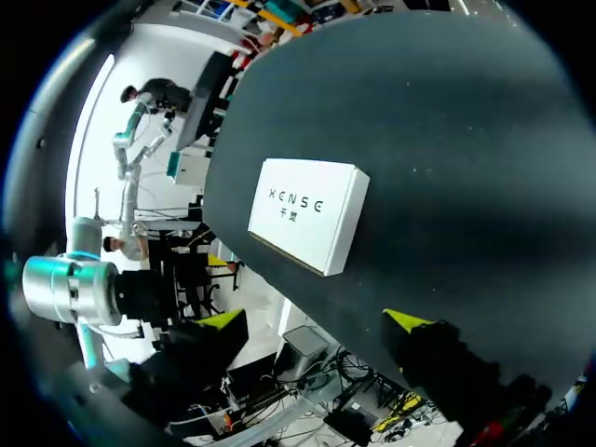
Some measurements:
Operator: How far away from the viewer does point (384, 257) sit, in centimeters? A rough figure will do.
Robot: 24 cm.
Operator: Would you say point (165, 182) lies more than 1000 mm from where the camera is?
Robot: Yes.
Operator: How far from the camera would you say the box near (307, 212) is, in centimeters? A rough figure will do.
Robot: 28 cm.
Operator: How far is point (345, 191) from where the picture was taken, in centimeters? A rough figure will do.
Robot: 24 cm.
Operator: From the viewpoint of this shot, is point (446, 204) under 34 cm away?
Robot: Yes.
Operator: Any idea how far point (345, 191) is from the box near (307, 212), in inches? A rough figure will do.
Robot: 3 in.
